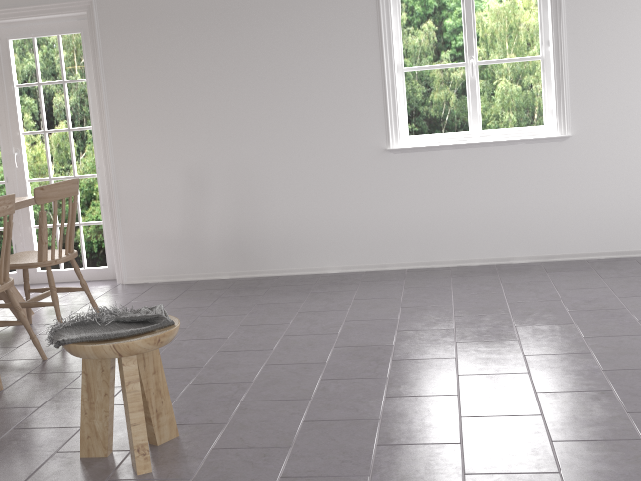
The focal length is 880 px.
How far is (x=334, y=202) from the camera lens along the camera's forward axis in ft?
20.4

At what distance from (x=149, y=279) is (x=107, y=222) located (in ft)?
1.92

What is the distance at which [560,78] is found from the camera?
5.90 meters

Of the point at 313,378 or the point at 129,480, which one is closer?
the point at 129,480

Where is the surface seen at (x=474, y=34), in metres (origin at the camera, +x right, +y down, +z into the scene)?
(1.07, -1.43, 6.09)

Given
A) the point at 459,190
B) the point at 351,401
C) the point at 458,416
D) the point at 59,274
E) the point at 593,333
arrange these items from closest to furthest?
the point at 458,416 < the point at 351,401 < the point at 593,333 < the point at 459,190 < the point at 59,274

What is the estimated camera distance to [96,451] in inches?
129

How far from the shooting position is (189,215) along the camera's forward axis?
6384 mm

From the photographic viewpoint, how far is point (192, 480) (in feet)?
9.88

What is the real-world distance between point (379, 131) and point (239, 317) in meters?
1.74

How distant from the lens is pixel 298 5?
603 centimetres

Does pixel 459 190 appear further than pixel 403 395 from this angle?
Yes

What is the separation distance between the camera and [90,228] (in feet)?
22.1

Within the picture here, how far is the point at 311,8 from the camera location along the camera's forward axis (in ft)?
19.7

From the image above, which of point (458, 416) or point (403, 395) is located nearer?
point (458, 416)

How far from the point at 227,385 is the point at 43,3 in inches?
143

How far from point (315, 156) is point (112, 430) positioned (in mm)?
3255

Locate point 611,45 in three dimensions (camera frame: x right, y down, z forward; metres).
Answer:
(1.92, -1.29, 5.80)

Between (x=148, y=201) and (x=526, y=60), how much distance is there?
286 cm

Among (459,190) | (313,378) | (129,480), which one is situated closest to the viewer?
(129,480)

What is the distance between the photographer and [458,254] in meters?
6.17

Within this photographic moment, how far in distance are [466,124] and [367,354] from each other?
250cm

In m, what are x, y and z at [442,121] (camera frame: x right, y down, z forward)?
(0.87, -0.84, 6.24)
